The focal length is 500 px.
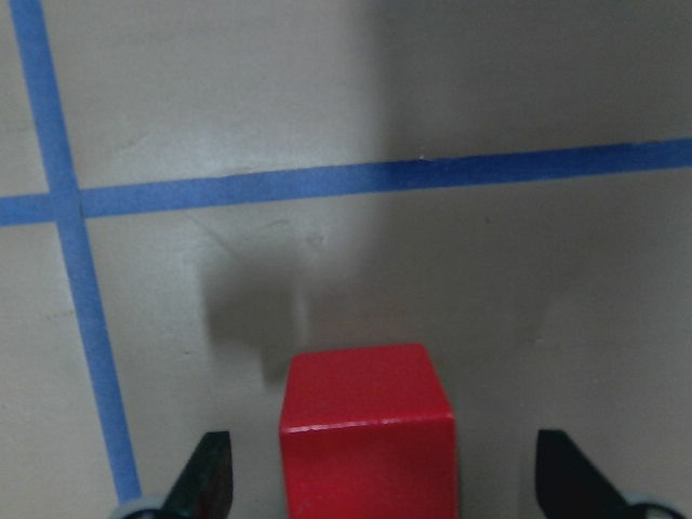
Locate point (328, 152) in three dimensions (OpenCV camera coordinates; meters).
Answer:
(-0.007, -0.036, 0.167)

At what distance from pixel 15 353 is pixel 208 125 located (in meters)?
0.11

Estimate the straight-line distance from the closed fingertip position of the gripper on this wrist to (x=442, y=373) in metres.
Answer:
0.04

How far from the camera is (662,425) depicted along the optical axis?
0.20 meters

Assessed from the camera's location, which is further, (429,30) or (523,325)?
(523,325)

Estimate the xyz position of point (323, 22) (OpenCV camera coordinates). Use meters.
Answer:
(-0.008, -0.075, 0.157)

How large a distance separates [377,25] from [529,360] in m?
0.13

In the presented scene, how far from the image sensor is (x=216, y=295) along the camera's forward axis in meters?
0.18

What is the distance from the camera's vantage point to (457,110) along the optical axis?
0.17 meters

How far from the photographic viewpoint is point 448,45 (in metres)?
0.16

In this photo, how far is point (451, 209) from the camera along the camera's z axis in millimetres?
172

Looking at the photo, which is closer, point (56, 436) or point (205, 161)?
point (205, 161)

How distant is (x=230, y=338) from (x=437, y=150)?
98 millimetres

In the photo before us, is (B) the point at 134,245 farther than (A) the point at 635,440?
No

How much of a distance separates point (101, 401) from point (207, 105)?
11.5cm

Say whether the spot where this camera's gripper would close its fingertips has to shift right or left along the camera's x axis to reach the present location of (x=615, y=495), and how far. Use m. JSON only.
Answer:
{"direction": "right", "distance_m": 0.047}

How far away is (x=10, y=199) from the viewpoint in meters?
0.17

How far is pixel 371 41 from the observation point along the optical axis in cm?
15.9

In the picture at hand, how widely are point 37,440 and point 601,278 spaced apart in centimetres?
21.8

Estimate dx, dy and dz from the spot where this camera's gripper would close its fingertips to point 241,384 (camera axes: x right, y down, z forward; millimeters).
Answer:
(-52, -12, 26)

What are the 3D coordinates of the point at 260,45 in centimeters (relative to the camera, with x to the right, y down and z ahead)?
(-2.8, -6.8, 15.8)

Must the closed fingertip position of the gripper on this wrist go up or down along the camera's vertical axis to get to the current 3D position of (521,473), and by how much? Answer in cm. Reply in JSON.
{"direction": "down", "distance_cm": 2.7}

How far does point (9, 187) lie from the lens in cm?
16.6

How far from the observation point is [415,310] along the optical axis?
0.595 ft

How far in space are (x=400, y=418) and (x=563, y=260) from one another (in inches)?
3.35
